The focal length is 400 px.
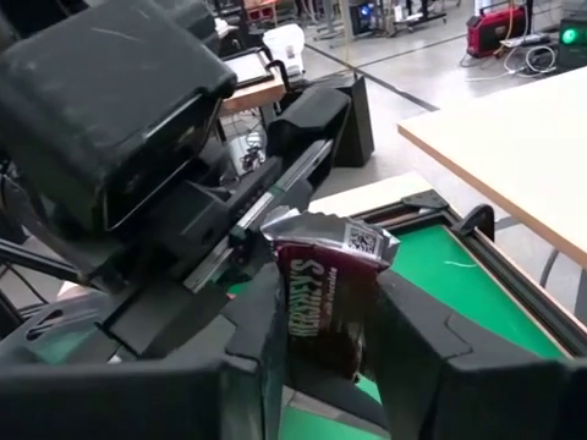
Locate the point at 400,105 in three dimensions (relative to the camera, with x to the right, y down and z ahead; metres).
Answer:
(0.888, -0.953, 3.337)

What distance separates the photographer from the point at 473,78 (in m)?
3.285

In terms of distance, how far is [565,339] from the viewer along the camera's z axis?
42.9 cm

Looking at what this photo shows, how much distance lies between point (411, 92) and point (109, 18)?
3.609 metres

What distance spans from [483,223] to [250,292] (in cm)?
59.9

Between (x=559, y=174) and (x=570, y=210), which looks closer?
(x=570, y=210)

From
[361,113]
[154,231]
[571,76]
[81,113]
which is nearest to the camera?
[81,113]

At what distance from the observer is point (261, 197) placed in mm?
163

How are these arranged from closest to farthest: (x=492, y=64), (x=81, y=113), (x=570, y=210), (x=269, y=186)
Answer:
(x=81, y=113) → (x=269, y=186) → (x=570, y=210) → (x=492, y=64)

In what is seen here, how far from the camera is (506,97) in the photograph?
97.8 centimetres

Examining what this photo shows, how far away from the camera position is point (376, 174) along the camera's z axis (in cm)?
248.5

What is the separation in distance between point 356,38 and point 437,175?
3.722 metres

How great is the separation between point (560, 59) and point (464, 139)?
8.285ft

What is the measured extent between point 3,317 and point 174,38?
2.194 feet

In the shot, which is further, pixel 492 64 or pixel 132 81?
pixel 492 64

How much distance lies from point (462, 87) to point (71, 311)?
10.795ft

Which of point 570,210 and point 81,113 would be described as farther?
point 570,210

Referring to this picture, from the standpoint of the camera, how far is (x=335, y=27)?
5.222 m

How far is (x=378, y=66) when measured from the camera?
430.0 centimetres

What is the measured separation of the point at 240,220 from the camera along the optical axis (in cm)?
15.4

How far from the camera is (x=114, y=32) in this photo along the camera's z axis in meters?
0.091

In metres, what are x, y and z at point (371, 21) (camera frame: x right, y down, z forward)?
(1.011, -2.599, 5.211)

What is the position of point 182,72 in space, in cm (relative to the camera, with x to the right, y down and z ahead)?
(-2.7, -3.6, 9.6)
